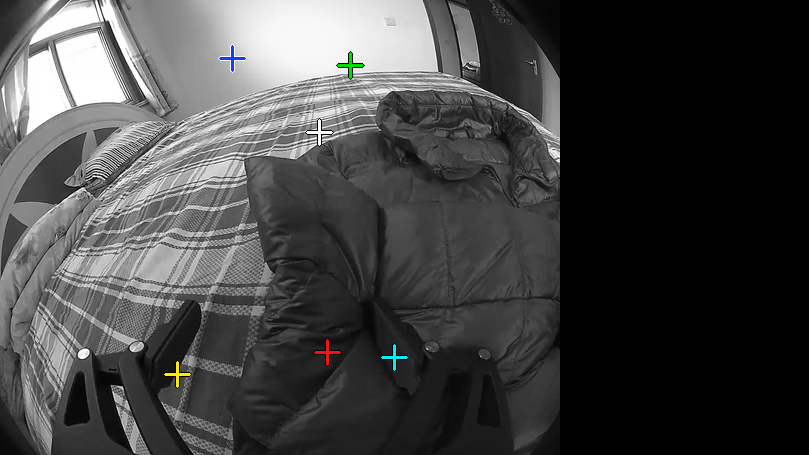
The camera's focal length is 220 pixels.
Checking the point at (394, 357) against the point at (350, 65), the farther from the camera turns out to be the point at (350, 65).
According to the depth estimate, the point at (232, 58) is 135.8 centimetres from the camera.
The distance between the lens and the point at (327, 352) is 8.7 centimetres.
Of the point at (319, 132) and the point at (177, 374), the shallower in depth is the point at (177, 374).
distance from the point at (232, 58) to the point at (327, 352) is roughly 214.8 centimetres
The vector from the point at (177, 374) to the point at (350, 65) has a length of 210.5 centimetres.
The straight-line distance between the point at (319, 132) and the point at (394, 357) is 30.0 centimetres.
